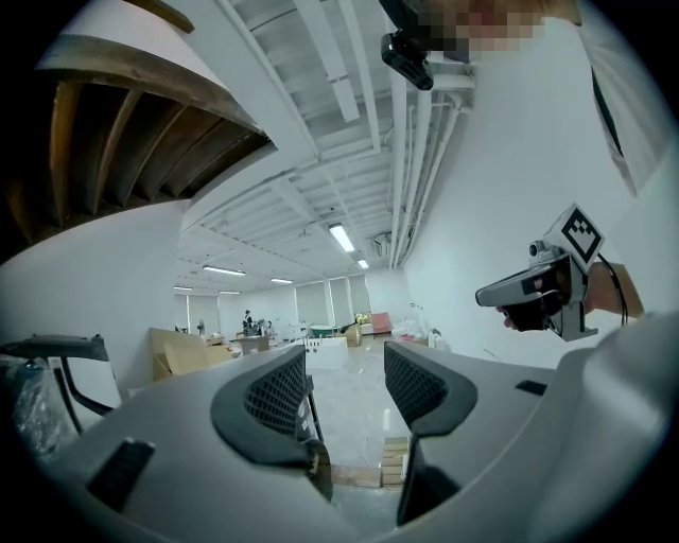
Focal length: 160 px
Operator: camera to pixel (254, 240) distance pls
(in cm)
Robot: 283.8
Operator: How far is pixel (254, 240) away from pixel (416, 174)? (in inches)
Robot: 111.6
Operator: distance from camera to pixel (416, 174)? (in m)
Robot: 1.276
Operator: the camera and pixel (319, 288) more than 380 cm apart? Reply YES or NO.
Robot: YES
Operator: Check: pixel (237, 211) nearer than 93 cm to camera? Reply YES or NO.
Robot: NO
